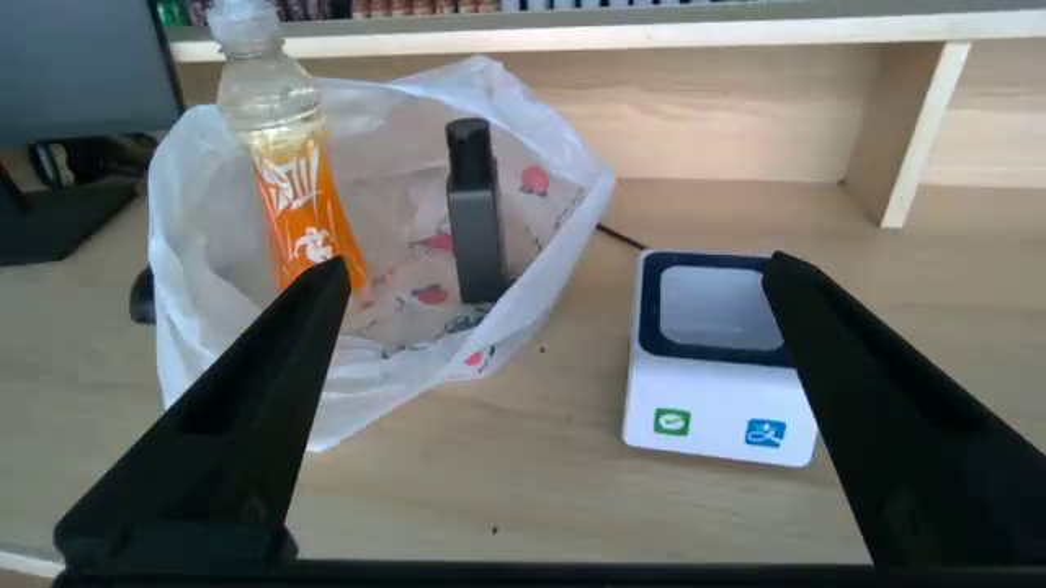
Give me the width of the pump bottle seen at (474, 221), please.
3.8 cm.
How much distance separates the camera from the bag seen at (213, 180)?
39.2 cm.
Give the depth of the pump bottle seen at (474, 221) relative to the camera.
39.6 cm.
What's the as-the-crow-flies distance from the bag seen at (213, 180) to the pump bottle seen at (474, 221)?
19.5 cm.
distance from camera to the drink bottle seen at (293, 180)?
36.2 cm.
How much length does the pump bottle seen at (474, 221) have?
14.3 cm.
